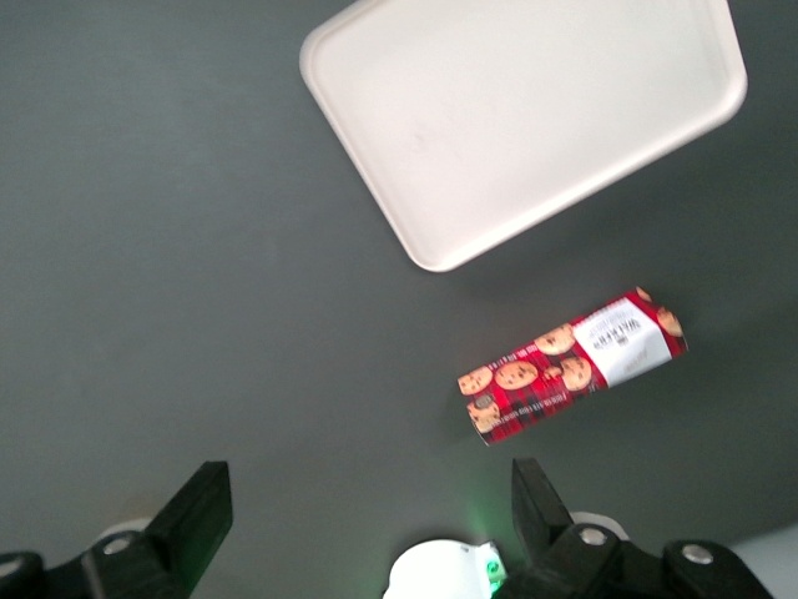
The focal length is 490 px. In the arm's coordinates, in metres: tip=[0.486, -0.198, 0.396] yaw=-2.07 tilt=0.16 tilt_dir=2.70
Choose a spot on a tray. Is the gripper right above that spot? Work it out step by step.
Tray: pixel (480, 115)
Going straight down, the gripper lands at: (385, 242)
Gap right in the picture ≈ 0.099 m
Gap up in the picture ≈ 0.129 m
Picture right, in the arm's axes = (cos(yaw), sin(yaw)) = (cos(-2.07), sin(-2.07)) = (-0.479, -0.878)
Picture up, in the arm's axes = (-sin(yaw), cos(yaw)) = (0.878, -0.479)
Move = gap right × picture right + gap up × picture up = 0.099 × (-0.479, -0.878) + 0.129 × (0.878, -0.479) = (0.066, -0.149) m
New position = tip + move = (0.486, -0.198) + (0.066, -0.149) = (0.552, -0.347) m
Distance to move = √(0.066² + (-0.149)²) = 0.163 m
Lined up (within 0.02 m)? 0.163 ≥ 0.02, so no
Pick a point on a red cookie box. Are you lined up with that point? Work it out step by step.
Red cookie box: pixel (607, 346)
Going straight down, the gripper lands at: (385, 242)
Gap right in the picture ≈ 0.238 m
Gap up in the picture ≈ -0.106 m
Picture right, in the arm's axes = (cos(yaw), sin(yaw)) = (cos(-2.07), sin(-2.07)) = (-0.479, -0.878)
Picture up, in the arm's axes = (-sin(yaw), cos(yaw)) = (0.878, -0.479)
Move = gap right × picture right + gap up × picture up = 0.238 × (-0.479, -0.878) + (-0.106) × (0.878, -0.479) = (-0.207, -0.158) m
New position = tip + move = (0.486, -0.198) + (-0.207, -0.158) = (0.279, -0.356) m
Distance to move = √((-0.207)² + (-0.158)²) = 0.260 m
Lined up (within 0.02 m)? 0.260 ≥ 0.02, so no
